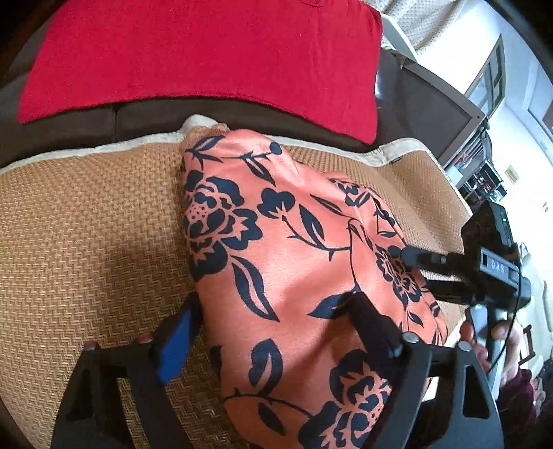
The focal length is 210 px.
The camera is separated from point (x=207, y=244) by 4.6 inches.
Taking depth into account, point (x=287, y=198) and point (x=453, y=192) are 21.0 inches apart.
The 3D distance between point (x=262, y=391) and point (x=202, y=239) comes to 3.6 inches.
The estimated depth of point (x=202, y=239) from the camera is 4.7 inches.
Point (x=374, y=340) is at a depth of 2.9 inches.
